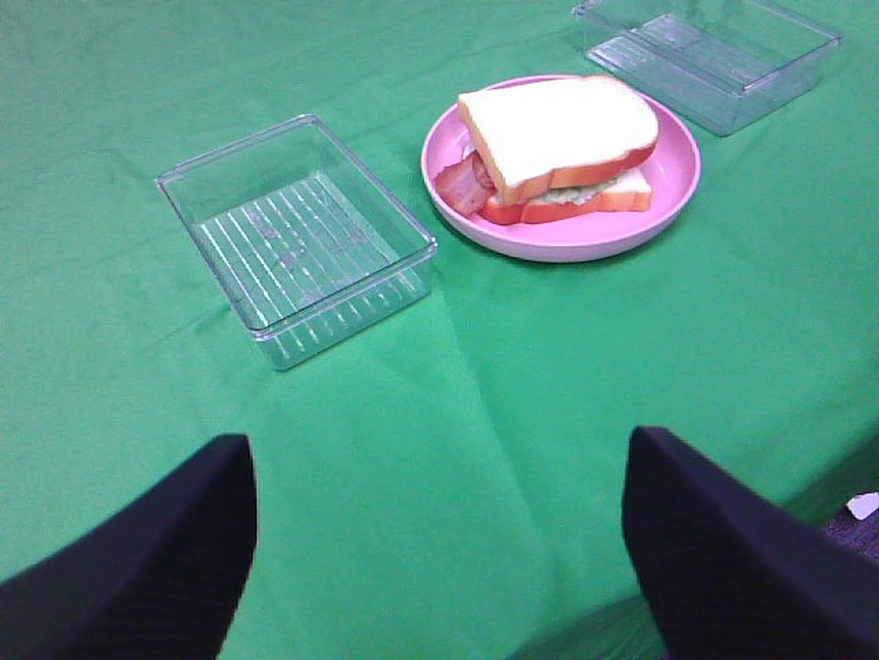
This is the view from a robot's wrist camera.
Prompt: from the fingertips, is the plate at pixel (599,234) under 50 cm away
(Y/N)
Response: Y.

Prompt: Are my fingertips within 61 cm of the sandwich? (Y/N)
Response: Y.

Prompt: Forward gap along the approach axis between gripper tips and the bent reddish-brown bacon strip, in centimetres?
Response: 40.3 cm.

